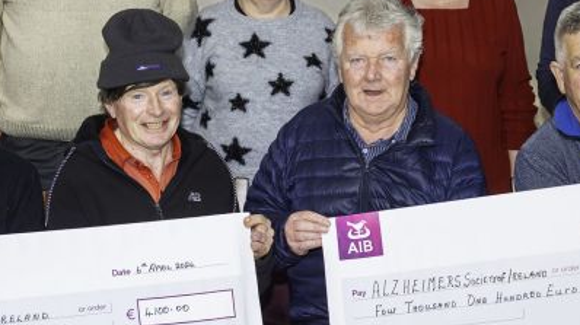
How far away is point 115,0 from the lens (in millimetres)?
3689

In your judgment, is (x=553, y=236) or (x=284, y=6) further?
(x=284, y=6)

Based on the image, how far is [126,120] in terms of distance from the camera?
2911mm

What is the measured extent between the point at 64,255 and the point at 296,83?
3.86 ft

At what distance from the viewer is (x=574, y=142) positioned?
2.89 metres

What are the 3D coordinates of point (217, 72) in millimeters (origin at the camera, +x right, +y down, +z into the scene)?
(-236, -295, 3564)

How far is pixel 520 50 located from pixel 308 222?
1.45 m

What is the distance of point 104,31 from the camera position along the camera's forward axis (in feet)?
9.85

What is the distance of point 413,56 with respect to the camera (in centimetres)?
296

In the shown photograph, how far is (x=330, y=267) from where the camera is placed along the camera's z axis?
8.73ft

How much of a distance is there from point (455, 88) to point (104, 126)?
1230 mm

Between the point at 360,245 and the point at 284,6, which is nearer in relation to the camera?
the point at 360,245

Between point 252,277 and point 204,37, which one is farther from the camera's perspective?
point 204,37

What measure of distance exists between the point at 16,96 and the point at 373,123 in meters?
1.37

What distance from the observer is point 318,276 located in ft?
9.66

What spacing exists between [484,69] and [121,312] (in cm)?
160

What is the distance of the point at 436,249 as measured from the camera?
2662 millimetres

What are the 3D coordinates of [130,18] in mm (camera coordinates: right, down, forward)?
(-443, -401, 3028)

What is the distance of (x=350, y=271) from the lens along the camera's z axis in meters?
2.66

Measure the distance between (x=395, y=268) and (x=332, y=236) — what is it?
0.17 m

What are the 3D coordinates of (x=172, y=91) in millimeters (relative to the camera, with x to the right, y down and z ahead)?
(-315, -192, 2929)
